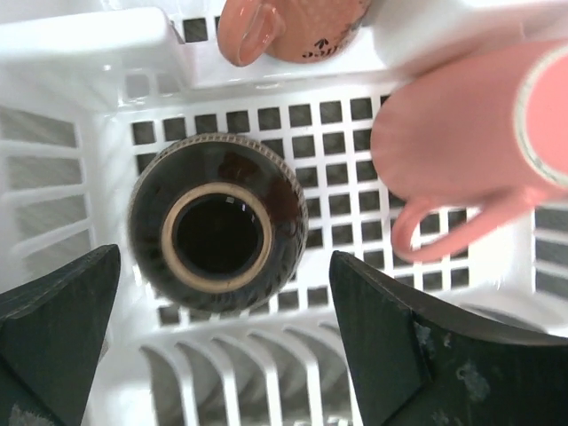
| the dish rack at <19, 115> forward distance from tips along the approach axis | 2.0 inches |
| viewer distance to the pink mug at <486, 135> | 6.1 inches |
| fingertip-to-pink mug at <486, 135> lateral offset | Right by 4.3 inches |
